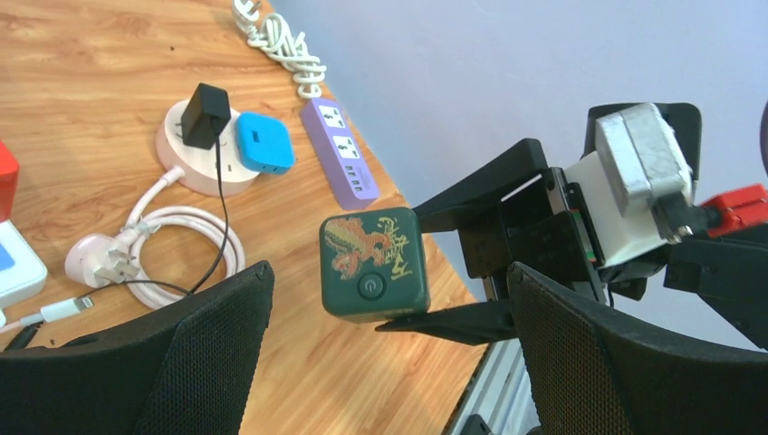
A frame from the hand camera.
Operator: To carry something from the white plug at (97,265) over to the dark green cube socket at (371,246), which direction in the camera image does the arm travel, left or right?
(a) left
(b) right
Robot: b
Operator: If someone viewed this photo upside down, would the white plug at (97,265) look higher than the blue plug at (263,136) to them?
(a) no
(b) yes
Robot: b
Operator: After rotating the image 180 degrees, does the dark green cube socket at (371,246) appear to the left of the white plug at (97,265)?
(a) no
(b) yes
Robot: b
